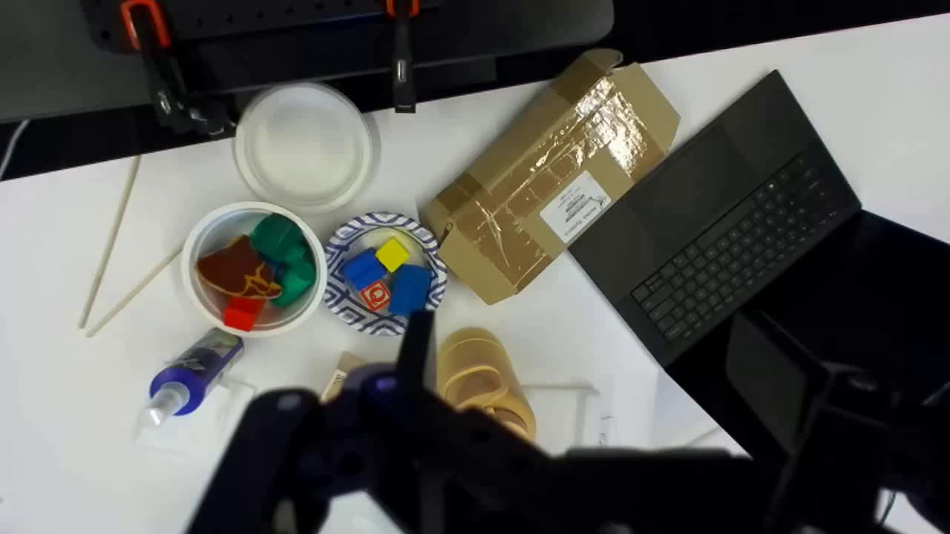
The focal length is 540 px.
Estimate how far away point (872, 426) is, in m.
0.09
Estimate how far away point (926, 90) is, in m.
0.72
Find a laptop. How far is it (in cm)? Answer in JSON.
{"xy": [705, 230], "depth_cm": 71.7}
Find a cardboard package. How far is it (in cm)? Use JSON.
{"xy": [557, 178], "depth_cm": 62.7}
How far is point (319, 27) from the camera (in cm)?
54.6
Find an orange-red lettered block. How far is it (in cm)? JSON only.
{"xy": [375, 295], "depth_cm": 65.8}
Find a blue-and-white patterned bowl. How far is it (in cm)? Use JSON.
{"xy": [344, 310], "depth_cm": 66.2}
